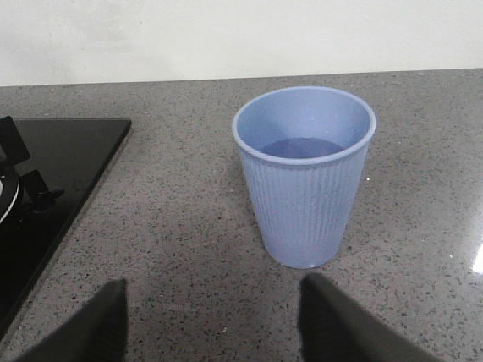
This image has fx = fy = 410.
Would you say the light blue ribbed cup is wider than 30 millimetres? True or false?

True

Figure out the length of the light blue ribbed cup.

About 116 millimetres

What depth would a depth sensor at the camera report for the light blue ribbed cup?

About 235 millimetres

